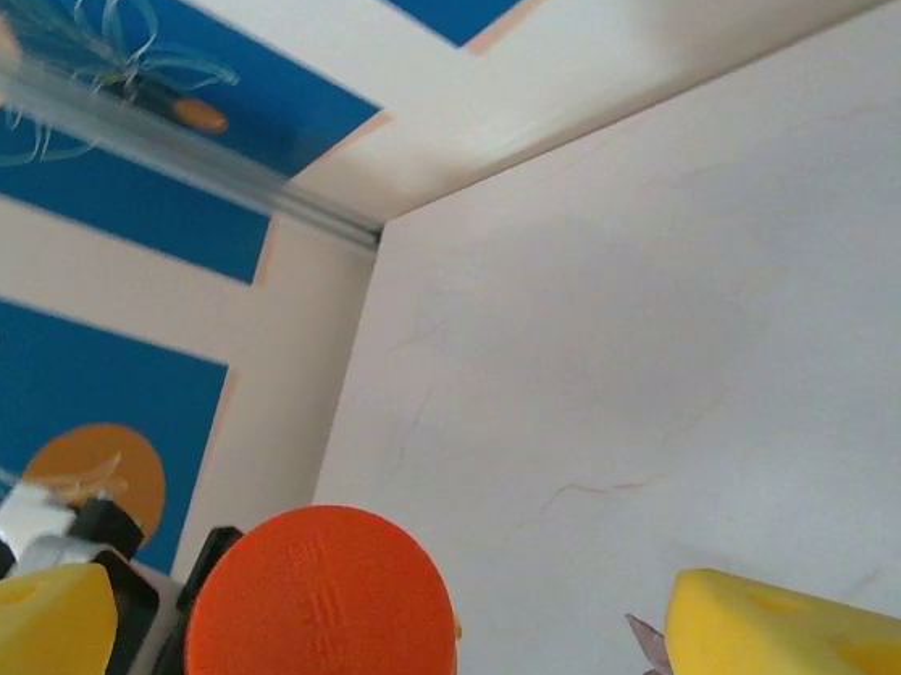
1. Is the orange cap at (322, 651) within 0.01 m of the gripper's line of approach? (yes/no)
No
